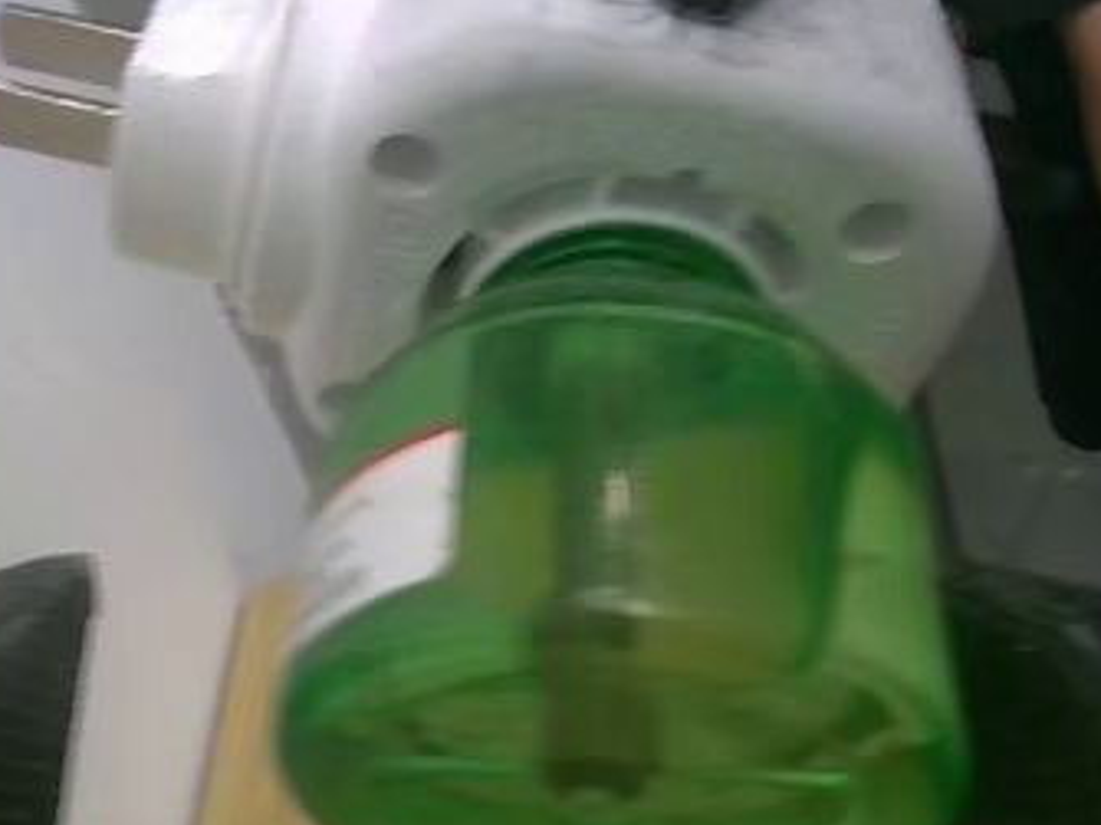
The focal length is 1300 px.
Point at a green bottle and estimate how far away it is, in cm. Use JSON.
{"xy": [619, 672], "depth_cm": 7.3}
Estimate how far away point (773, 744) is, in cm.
7.8
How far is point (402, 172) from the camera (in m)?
0.10
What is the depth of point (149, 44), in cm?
10.1
